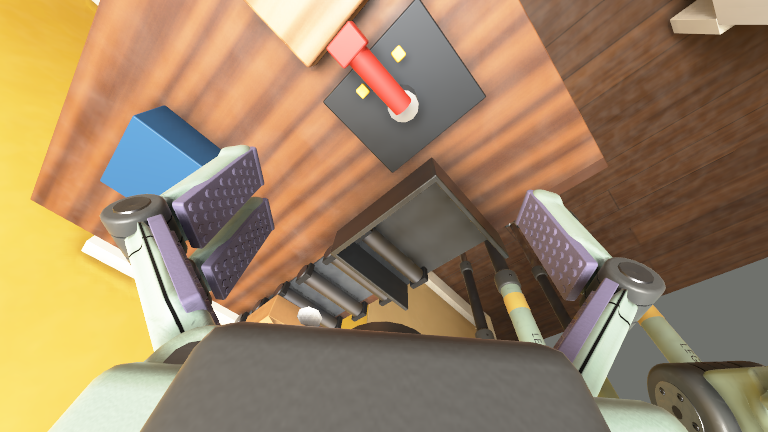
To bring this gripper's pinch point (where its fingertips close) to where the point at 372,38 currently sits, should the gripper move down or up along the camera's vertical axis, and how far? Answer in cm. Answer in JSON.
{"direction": "up", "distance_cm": 17.7}

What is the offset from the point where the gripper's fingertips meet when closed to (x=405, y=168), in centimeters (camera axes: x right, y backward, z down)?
(2.5, -23.9, -5.5)

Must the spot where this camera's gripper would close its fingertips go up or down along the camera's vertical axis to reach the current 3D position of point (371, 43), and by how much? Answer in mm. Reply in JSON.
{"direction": "up", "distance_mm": 173}

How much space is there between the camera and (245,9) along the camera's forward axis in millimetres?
282

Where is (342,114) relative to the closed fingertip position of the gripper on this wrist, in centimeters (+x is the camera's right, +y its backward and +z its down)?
(-5.2, -19.2, -11.0)

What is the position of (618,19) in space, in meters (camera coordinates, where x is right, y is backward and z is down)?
(0.760, -0.901, -0.637)

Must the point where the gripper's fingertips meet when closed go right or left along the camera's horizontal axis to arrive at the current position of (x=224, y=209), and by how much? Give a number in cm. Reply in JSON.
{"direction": "left", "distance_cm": 6.2}

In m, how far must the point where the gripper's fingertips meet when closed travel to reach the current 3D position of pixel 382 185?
0.26

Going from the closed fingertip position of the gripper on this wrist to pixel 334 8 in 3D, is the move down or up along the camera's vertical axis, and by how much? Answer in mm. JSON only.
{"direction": "up", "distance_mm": 181}

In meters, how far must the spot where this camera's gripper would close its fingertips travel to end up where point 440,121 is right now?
0.22

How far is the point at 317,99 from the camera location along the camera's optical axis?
1.075 feet

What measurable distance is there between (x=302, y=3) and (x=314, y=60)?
0.05 metres

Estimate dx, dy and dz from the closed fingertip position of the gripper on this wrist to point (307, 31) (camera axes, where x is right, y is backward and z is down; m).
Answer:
(-0.077, -0.132, -0.167)

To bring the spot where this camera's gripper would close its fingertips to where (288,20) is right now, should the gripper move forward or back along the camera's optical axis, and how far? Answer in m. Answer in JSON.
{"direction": "forward", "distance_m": 0.128}

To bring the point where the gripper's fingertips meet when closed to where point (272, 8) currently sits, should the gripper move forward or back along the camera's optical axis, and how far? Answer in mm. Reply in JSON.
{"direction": "forward", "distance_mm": 124}

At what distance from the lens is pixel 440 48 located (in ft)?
0.93

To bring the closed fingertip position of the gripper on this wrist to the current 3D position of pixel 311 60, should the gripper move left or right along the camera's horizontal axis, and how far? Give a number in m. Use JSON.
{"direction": "left", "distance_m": 0.077}

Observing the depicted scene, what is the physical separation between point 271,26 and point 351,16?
0.08m

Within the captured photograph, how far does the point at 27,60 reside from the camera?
0.64 metres

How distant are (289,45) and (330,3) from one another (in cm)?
5.5
